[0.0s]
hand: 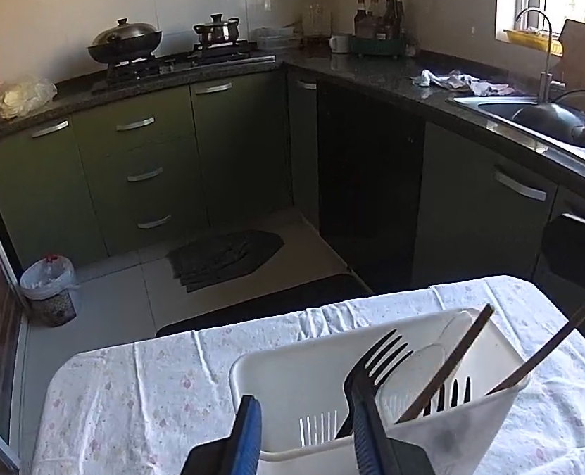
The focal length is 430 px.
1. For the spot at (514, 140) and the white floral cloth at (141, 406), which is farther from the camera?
spot at (514, 140)
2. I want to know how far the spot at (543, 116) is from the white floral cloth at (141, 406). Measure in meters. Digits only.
1.01
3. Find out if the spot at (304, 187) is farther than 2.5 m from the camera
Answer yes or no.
no
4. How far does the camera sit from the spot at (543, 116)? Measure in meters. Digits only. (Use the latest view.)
0.89
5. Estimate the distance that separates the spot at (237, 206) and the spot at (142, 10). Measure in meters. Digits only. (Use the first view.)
1.12
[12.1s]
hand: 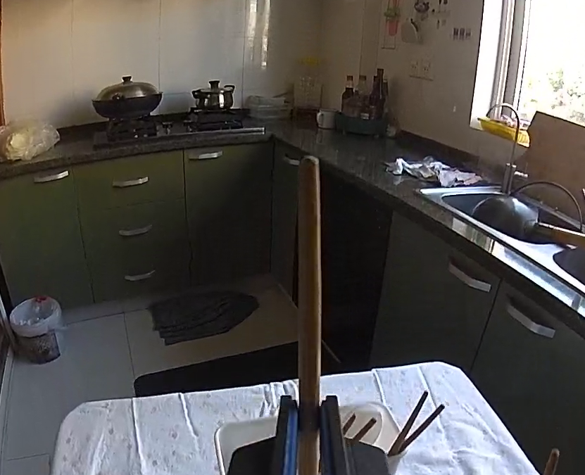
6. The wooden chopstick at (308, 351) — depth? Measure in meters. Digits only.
0.11
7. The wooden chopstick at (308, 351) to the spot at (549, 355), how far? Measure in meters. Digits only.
0.79
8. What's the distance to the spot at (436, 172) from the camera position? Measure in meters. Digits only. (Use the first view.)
1.02
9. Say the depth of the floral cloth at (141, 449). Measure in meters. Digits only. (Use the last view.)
0.46
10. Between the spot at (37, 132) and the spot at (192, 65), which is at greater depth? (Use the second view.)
spot at (192, 65)
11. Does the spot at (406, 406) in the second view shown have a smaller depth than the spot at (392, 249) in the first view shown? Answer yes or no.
yes
